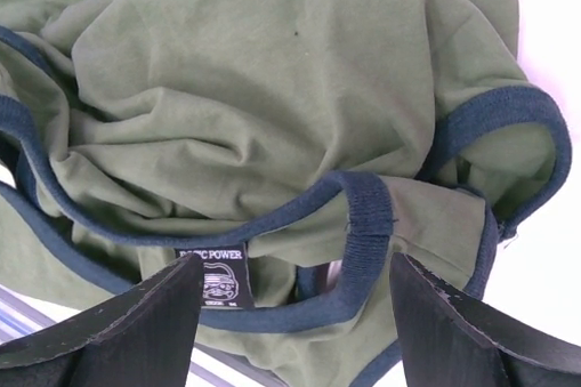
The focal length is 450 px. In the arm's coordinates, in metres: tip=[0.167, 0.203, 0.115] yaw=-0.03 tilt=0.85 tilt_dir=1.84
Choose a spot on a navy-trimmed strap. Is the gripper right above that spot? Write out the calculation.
Navy-trimmed strap: at (503, 106)
Where the gripper would land: (337, 237)
Offset right in the image ~ 0.067 m
Offset up in the image ~ 0.057 m
Image right, in the arm's axes = (cos(yaw), sin(yaw)) = (cos(-0.03), sin(-0.03)) = (1.000, -0.030)
Image up, in the arm's axes = (-sin(yaw), cos(yaw)) = (0.030, 1.000)
Move = offset right * image right + offset up * image up = 0.067 * (1.000, -0.030) + 0.057 * (0.030, 1.000) = (0.069, 0.055) m
New position = tip + move = (0.167, 0.203) + (0.069, 0.055) = (0.236, 0.258) m
Length of the move = sqrt(0.069**2 + 0.055**2) = 0.088 m
Lined up (within 0.02 m)? 0.088 >= 0.02, so no
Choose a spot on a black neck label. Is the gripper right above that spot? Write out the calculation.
Black neck label: at (227, 288)
Where the gripper would land: (337, 237)
Offset right in the image ~ -0.061 m
Offset up in the image ~ -0.031 m
Image right, in the arm's axes = (cos(yaw), sin(yaw)) = (cos(-0.03), sin(-0.03)) = (1.000, -0.030)
Image up, in the arm's axes = (-sin(yaw), cos(yaw)) = (0.030, 1.000)
Move = offset right * image right + offset up * image up = -0.061 * (1.000, -0.030) + (-0.031) * (0.030, 1.000) = (-0.062, -0.029) m
New position = tip + move = (0.167, 0.203) + (-0.062, -0.029) = (0.105, 0.174) m
Length of the move = sqrt((-0.062)**2 + (-0.029)**2) = 0.068 m
Lined up (within 0.02 m)? 0.068 >= 0.02, so no
